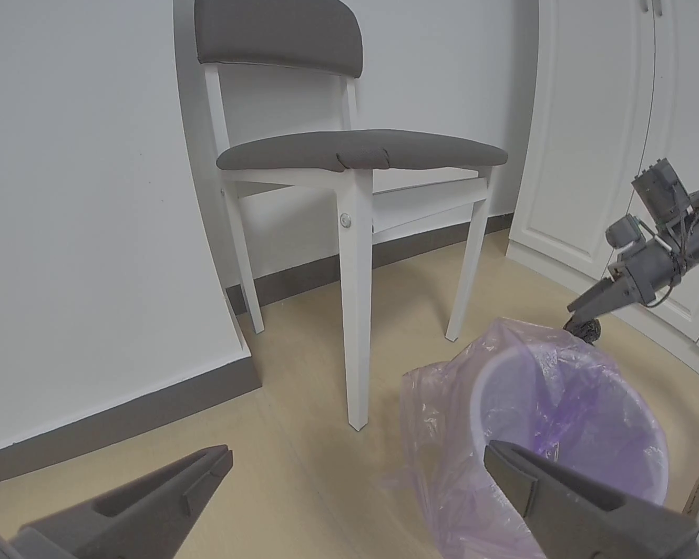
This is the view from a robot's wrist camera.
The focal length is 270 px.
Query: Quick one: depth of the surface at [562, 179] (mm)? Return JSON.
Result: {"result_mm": 781}
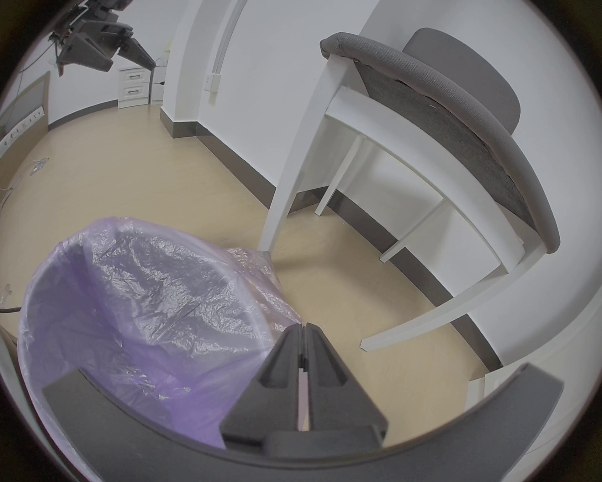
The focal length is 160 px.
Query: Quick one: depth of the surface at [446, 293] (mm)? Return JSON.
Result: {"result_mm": 516}
